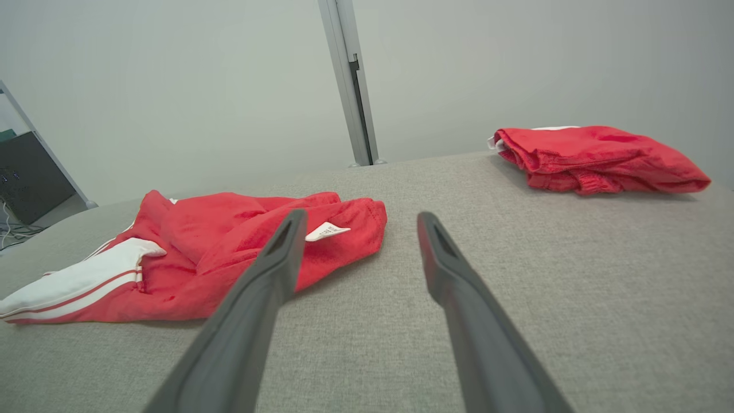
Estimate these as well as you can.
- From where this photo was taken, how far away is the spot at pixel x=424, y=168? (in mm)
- 393 mm
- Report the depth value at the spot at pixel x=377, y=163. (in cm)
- 72.9 cm
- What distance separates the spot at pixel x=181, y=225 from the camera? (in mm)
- 274 mm
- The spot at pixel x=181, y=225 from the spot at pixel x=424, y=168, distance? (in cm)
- 29.8 cm
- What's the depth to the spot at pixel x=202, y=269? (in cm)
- 21.6 cm
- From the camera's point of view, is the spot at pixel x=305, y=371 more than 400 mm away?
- No
